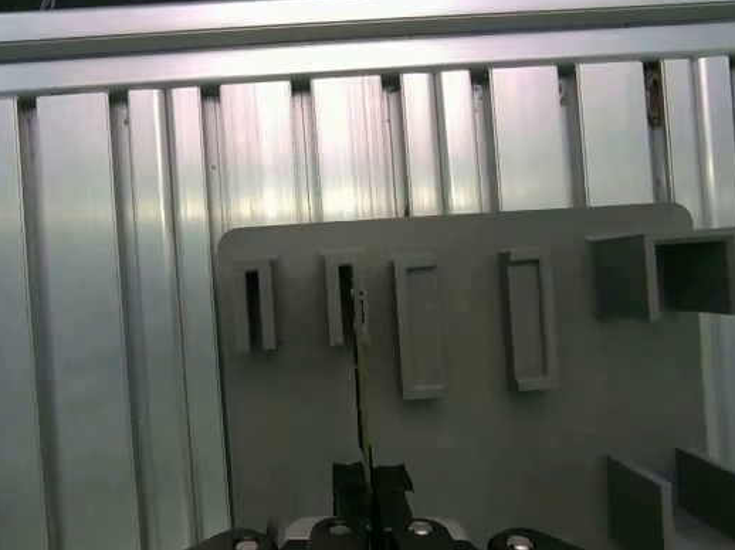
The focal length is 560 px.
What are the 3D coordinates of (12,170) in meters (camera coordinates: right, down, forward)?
(-0.155, -0.046, 0.235)

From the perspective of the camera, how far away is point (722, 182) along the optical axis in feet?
0.866

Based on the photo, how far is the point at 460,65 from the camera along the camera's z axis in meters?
0.253

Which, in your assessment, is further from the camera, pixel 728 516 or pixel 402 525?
pixel 728 516

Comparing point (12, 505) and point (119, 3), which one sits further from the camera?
point (119, 3)

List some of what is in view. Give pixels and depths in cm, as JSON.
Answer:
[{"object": "ribbed metal tabletop", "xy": [64, 350], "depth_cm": 23.5}]

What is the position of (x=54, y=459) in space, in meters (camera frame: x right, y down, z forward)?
(-0.136, 0.081, 0.234)

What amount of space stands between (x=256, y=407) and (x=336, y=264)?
7.2 centimetres

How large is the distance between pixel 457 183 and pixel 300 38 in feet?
0.317

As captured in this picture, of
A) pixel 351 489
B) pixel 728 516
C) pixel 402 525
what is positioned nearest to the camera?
pixel 402 525

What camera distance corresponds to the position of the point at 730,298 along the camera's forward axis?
0.217 m

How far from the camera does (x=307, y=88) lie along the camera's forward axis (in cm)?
25.3

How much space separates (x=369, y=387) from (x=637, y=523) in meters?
0.118

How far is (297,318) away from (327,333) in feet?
0.047

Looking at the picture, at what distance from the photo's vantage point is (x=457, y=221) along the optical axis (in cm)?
24.3

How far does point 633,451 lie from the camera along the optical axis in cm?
25.0

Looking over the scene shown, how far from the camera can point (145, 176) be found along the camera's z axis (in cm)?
24.0

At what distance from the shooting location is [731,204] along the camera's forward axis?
0.868 ft
